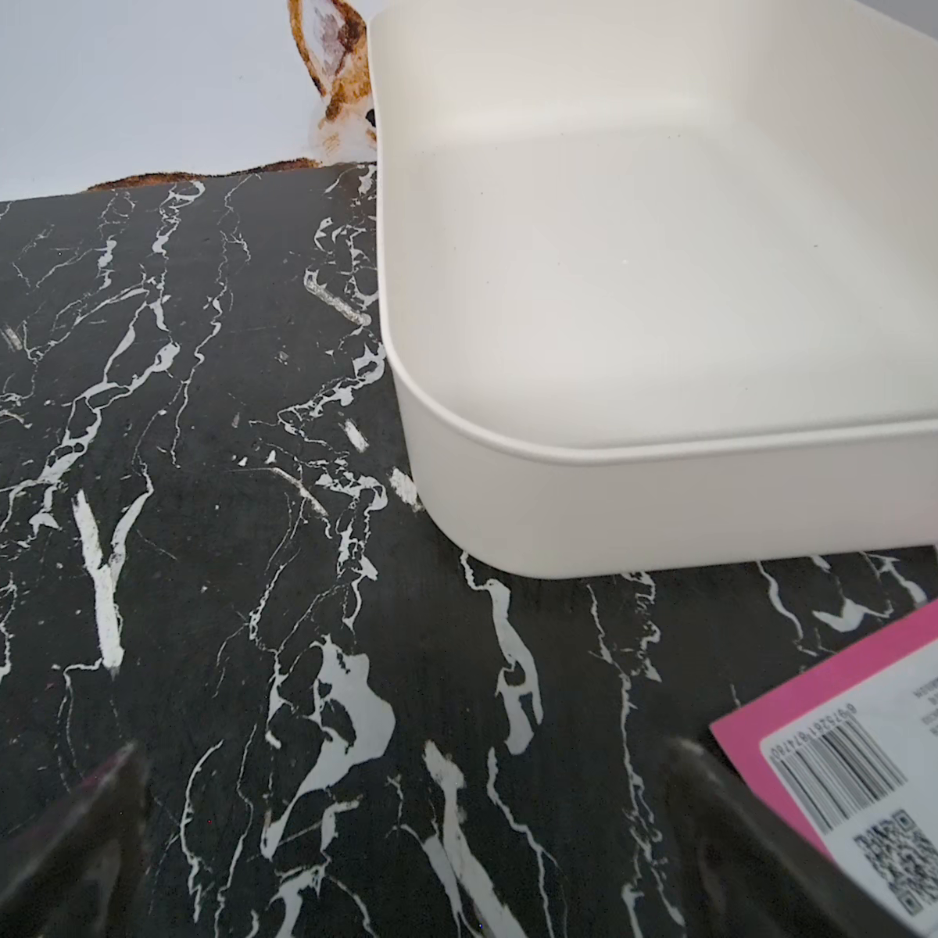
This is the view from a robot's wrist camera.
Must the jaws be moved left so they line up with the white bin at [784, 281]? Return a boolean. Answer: false
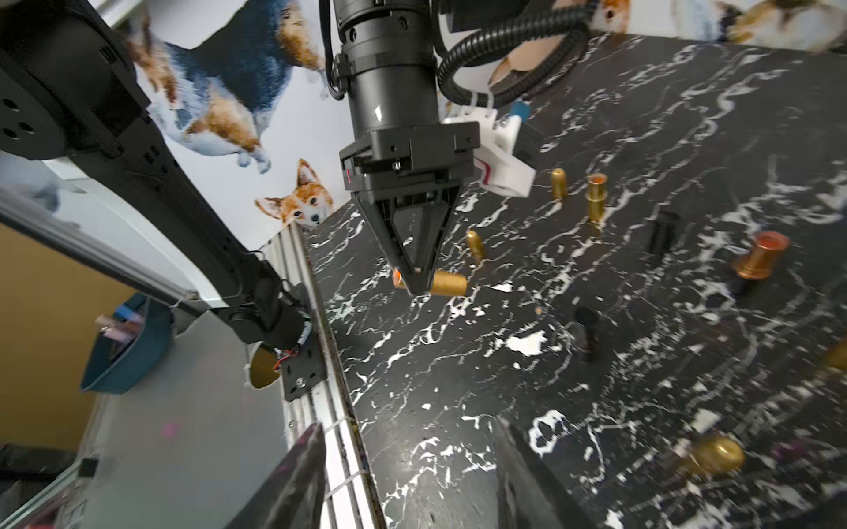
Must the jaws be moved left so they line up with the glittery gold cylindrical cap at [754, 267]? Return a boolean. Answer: false
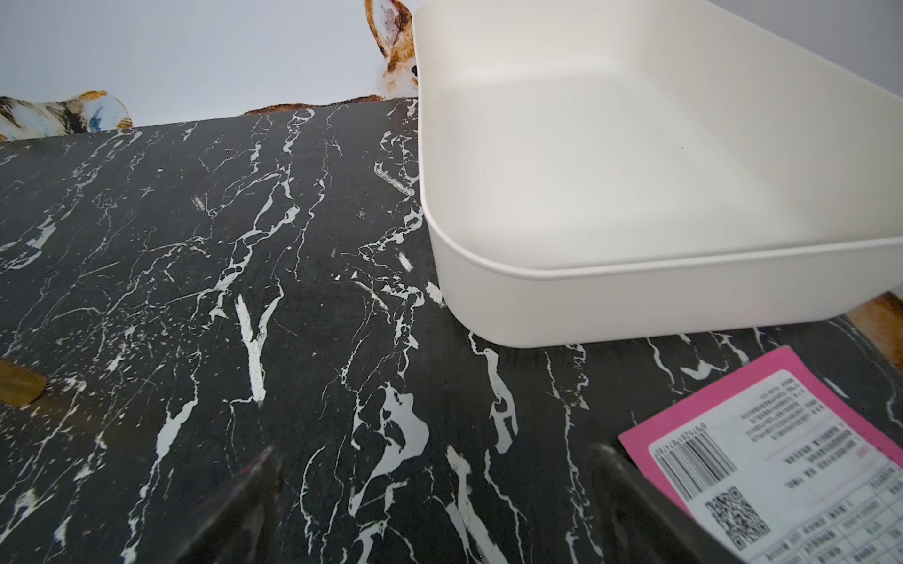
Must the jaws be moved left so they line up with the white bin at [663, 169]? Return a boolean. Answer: false
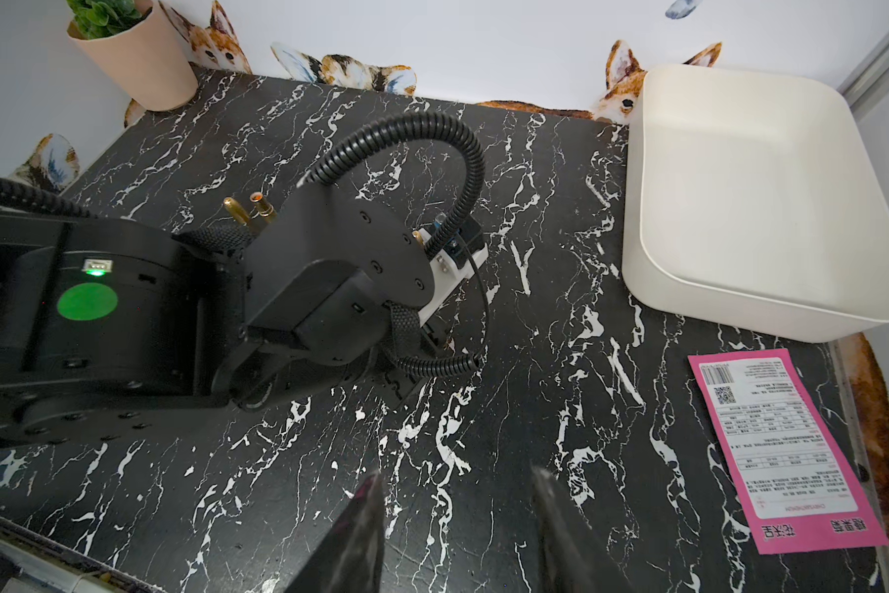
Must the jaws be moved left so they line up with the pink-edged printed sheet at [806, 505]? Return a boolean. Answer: false
